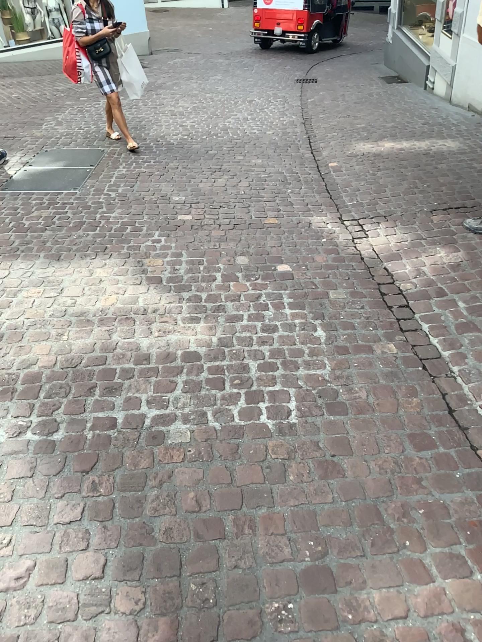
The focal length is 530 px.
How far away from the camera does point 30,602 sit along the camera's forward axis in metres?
1.47

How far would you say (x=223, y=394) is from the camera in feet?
7.21

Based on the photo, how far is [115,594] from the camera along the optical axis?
1.48 m

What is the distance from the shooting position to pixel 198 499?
1755 millimetres

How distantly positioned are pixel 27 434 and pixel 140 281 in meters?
1.22

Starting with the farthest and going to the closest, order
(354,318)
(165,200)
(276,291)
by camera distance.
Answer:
(165,200), (276,291), (354,318)

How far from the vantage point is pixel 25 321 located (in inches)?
105

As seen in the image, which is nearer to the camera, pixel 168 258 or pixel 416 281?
pixel 416 281

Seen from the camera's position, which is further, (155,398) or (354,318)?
(354,318)

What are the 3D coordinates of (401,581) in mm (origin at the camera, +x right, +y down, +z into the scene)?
(455, 753, 1503)

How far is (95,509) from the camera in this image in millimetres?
1719

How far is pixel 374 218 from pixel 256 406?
2.12 m

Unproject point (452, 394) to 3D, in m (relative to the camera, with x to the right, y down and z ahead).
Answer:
(0.87, 0.33, 2.19)

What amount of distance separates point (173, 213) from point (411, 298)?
1.88 metres

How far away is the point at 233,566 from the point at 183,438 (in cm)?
55

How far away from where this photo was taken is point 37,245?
343cm

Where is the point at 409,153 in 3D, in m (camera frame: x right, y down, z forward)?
(1.58, -1.50, 4.98)

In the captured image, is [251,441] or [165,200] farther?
[165,200]

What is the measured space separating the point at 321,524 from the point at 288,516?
0.34 ft

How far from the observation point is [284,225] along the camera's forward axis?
3691 mm

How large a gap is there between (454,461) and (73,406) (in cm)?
145

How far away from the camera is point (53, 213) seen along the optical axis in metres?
3.91

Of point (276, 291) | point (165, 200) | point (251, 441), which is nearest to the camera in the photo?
point (251, 441)
